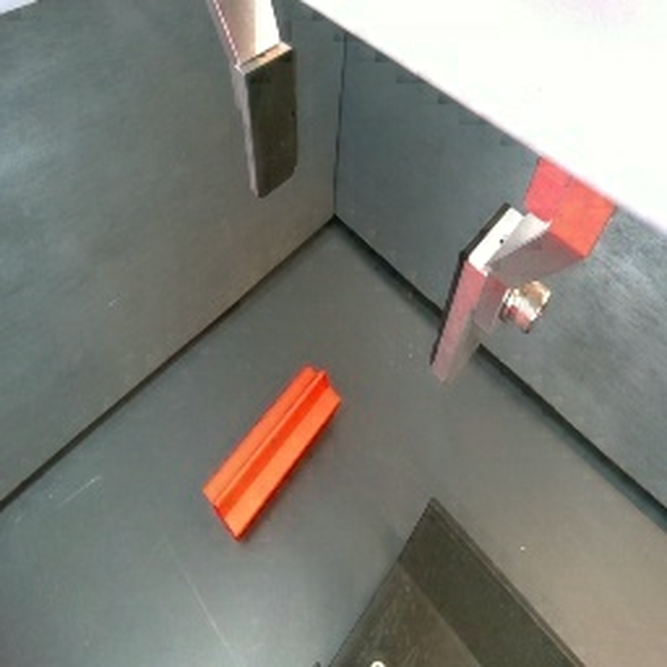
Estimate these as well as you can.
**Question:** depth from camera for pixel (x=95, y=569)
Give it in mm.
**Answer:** Pixel (x=95, y=569) sits about 264 mm away.

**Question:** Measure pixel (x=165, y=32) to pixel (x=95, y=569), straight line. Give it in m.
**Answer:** Around 0.301 m.

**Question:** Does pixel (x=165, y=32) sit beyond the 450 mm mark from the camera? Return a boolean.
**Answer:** false

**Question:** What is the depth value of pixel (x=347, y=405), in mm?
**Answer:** Looks like 321 mm.

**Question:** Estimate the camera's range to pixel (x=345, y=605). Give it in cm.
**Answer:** The depth is 25.5 cm.

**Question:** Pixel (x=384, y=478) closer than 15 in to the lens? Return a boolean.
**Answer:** true

